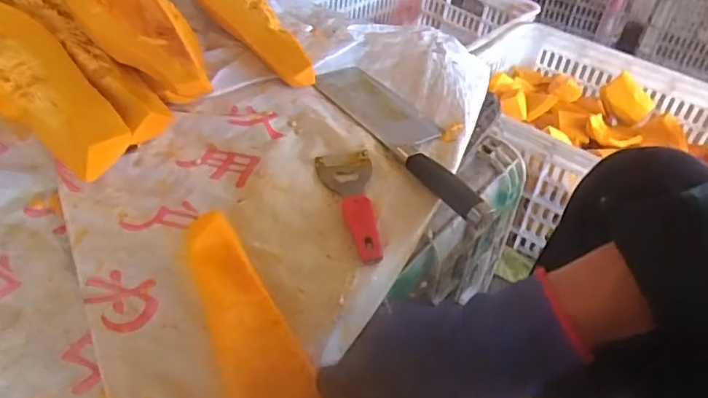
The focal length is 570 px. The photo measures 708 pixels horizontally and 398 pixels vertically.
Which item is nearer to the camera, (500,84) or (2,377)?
(2,377)

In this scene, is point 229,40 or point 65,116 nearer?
point 65,116

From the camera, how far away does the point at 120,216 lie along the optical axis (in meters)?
0.525

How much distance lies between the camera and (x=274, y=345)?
42.8 centimetres

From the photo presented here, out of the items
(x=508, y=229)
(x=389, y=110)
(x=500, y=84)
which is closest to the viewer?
(x=508, y=229)

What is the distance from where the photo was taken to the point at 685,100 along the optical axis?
1.044m

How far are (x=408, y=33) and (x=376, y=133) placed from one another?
22.6 cm

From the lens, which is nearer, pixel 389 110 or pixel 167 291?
pixel 167 291

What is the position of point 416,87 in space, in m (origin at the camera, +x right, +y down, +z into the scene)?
(0.083, -0.149, 0.760)

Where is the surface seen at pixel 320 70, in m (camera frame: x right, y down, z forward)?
(-0.045, -0.171, 0.761)

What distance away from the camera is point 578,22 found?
1780mm

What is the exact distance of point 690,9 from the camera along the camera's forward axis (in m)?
1.586

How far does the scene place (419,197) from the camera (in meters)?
0.607

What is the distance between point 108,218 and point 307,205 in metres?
0.184

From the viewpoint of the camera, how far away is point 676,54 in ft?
5.508

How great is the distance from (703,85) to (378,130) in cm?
72.6

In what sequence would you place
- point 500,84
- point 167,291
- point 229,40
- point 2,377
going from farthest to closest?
point 500,84 > point 229,40 > point 167,291 > point 2,377

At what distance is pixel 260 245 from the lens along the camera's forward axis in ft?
1.694

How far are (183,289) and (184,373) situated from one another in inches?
3.02

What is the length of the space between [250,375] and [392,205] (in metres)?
0.244

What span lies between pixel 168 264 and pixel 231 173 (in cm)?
13.3

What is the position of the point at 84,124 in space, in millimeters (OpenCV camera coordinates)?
(-251, -69, 531)

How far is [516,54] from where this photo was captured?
1182mm
